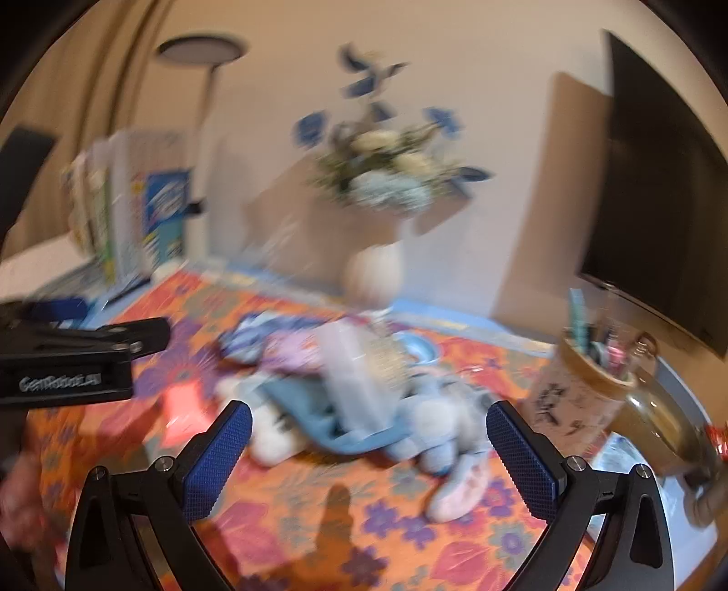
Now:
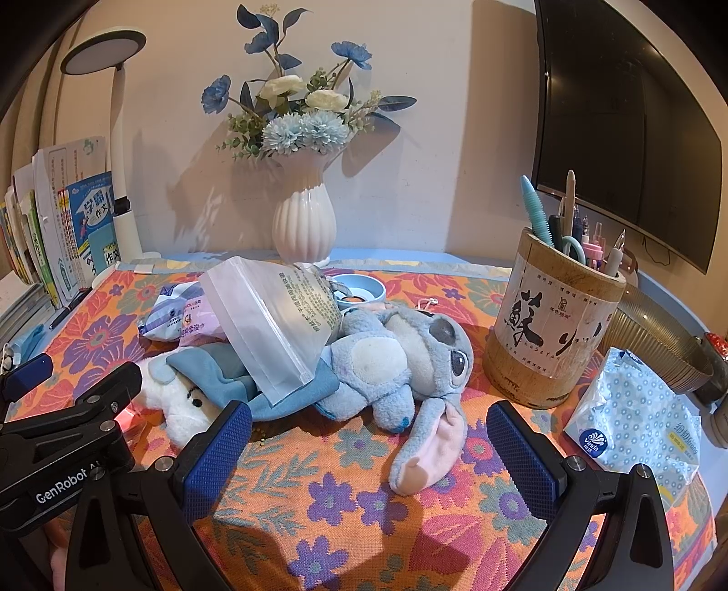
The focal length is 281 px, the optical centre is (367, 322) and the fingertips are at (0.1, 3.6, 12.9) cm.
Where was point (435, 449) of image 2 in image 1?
[463, 492]
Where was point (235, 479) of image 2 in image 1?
[304, 494]
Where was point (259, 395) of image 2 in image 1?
[345, 434]
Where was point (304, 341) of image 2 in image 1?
[385, 399]
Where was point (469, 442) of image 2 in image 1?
[488, 491]
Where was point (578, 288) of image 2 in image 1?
[593, 388]
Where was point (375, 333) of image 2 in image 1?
[434, 398]
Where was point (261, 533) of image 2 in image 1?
[323, 539]
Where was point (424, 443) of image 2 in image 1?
[456, 487]
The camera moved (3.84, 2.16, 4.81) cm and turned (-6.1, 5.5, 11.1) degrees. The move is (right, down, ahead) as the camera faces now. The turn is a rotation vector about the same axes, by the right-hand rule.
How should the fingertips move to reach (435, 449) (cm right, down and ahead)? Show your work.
Match in image 1: (463, 492)
Lens distortion: too large to triangulate
Estimated depth ~ 14.9 cm
Right of the camera ~ 4.0 cm
Down from the camera ~ 7.4 cm
From the fingertips = (right, down, depth) - fingertips = (4.0, 7.4, 14.9) - (0.1, 3.6, 12.9) = (3.9, 3.8, 2.0) cm
Would the fingertips close on that exact spot? no
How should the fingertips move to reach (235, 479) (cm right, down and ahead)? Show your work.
Match in image 1: (304, 494)
Lens distortion: too large to triangulate
Estimated depth ~ 13.4 cm
Right of the camera ~ -7.8 cm
Down from the camera ~ 9.4 cm
From the fingertips = (right, down, depth) - fingertips = (-7.8, 9.4, 13.4) - (0.1, 3.6, 12.9) = (-7.9, 5.8, 0.5) cm
Would the fingertips close on that exact spot? no
